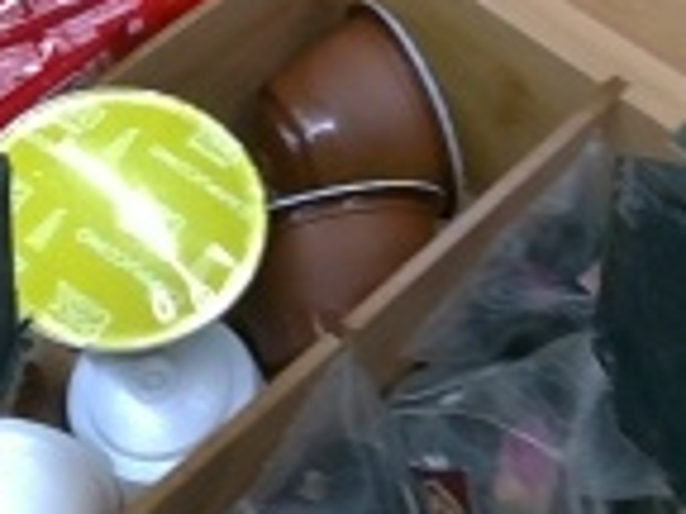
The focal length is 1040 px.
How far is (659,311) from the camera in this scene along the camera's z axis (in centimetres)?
8.1

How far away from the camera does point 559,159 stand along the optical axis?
0.189 m

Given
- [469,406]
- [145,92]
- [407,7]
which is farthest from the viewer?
[407,7]

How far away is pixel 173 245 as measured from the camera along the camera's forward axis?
7.05 inches

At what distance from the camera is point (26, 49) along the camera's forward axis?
20.3 cm

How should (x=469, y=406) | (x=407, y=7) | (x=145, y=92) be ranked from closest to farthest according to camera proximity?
(x=469, y=406)
(x=145, y=92)
(x=407, y=7)

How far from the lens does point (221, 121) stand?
23.0cm

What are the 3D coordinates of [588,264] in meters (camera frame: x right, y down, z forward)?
(0.044, 0.001, 0.198)

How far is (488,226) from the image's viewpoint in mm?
183

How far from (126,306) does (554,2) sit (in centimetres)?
10.0

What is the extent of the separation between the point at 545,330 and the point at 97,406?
0.083 metres

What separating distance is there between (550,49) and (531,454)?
76 mm

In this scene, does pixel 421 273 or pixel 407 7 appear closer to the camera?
pixel 421 273

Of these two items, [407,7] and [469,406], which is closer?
[469,406]

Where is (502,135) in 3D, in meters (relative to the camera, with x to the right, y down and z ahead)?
(0.032, -0.026, 0.218)

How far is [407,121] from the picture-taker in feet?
0.703

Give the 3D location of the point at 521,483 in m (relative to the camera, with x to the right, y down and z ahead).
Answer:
(0.026, 0.033, 0.163)

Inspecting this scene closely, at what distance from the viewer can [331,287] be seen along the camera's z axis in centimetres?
19.6

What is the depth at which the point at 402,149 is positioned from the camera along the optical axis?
0.707 feet

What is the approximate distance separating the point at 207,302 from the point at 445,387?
0.137ft

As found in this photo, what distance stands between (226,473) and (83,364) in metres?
0.048
